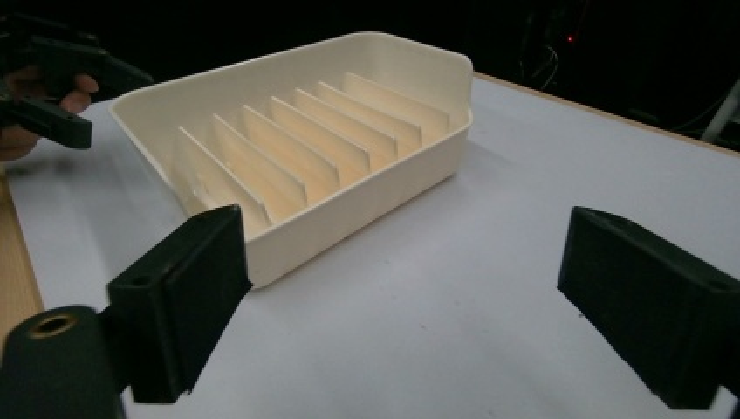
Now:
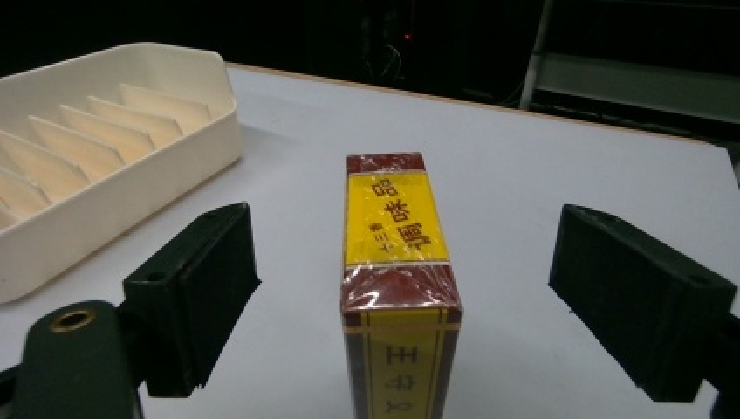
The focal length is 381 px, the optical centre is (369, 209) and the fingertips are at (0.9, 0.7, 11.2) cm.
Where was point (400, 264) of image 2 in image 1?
out of view
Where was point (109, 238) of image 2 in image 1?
[335, 240]
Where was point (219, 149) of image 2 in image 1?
[444, 162]
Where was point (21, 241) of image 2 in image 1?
[279, 239]
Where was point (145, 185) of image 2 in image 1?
[380, 194]
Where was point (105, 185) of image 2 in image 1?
[352, 191]
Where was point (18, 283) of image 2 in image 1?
[264, 275]
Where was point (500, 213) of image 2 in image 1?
out of view
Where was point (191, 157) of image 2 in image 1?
[421, 169]
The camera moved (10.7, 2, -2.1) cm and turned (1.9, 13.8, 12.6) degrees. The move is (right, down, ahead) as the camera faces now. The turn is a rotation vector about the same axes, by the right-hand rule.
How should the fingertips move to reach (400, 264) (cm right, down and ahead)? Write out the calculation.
Same point in image 1: out of view, so can't triangulate
Estimated depth ≈ 8.3 cm
Right of the camera = (x - centre x) × depth / focal length = (400 - 369) × 8.3 / 381 = 0.7 cm
Down from the camera = (y - centre y) × depth / focal length = (264 - 209) × 8.3 / 381 = 1.2 cm
From the fingertips = (right, down, depth) - fingertips = (0.7, 1.2, 8.3) - (0.9, 0.7, 11.2) = (-0.2, 0.5, -2.9) cm
Would the fingertips close on that exact spot? maybe
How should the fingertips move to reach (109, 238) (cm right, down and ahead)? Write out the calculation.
Same point in image 1: (335, 240)
Lens distortion: small
Without the rotation = (335, 240) rotated by (-1.9, -13.8, -12.6) degrees = (249, 272)
Disparity in x = 249 - 109 = 140 px
Pixels from centre = 249 - 369 = -120 px
Depth = (focal length × move right - pixels from centre × move ahead) / disparity = (381 × 10.7 - (-120) × (-2.1)) / 140 = (4076.7 - 252) / 140 = 3824.7 / 140 = 27.3 cm
Right of the camera ≈ -18.8 cm
Down from the camera ≈ 2.1 cm
From the fingertips = (right, down, depth) - fingertips = (-18.8, 2.1, 27.3) - (0.9, 0.7, 11.2) = (-19.7, 1.4, 16.1) cm
Would the fingertips close on that exact spot? no
